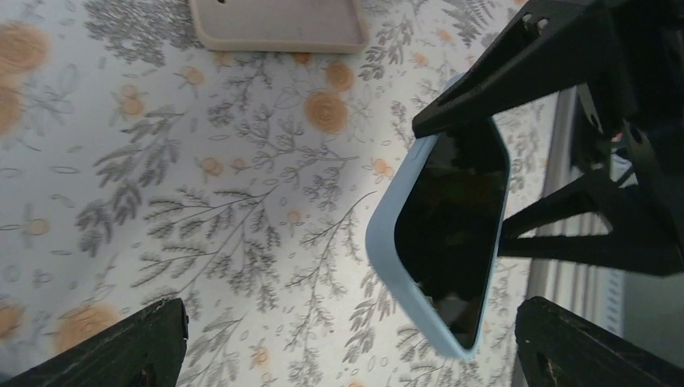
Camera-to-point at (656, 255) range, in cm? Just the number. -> 14.4
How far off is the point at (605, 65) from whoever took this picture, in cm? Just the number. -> 11.2
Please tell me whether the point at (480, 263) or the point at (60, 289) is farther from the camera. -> point at (60, 289)
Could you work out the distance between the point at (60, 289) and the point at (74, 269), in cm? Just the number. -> 1.1
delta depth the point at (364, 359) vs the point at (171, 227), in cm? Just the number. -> 3.6
